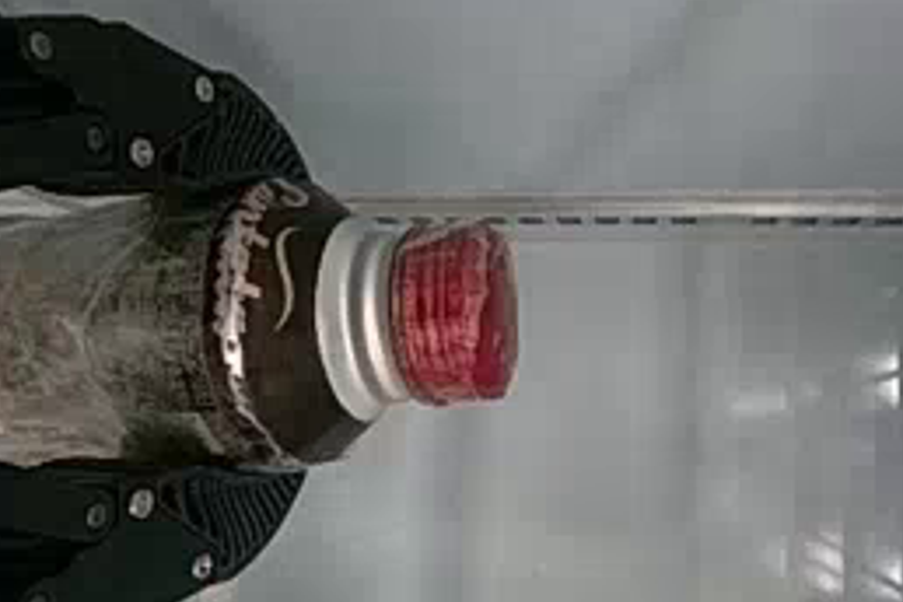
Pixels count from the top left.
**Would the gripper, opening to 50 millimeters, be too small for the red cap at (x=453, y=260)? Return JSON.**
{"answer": false}

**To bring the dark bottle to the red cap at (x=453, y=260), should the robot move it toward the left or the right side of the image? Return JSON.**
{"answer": "right"}

